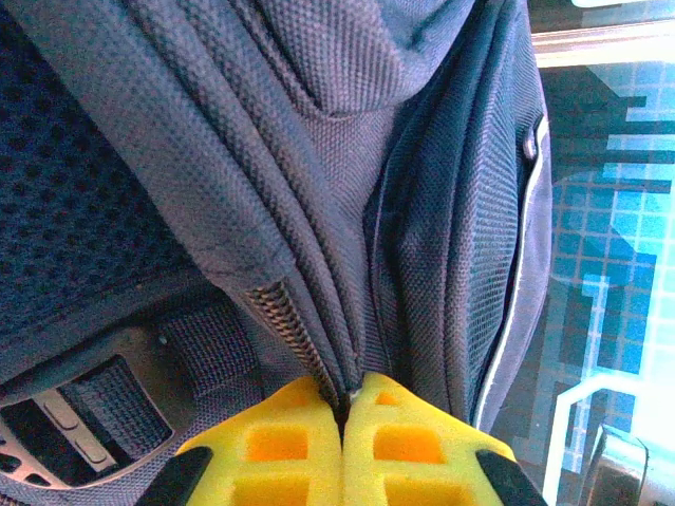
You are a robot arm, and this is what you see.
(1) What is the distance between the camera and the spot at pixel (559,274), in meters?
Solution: Looks like 0.64 m.
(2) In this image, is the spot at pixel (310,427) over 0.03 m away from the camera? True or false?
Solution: true
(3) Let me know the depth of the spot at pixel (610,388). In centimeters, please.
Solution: Close to 60 cm.
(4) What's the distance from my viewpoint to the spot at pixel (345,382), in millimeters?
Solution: Depth: 79 mm.
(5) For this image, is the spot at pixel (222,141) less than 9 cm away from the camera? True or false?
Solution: true
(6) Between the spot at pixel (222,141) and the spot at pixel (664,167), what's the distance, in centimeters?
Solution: Roughly 73 cm.
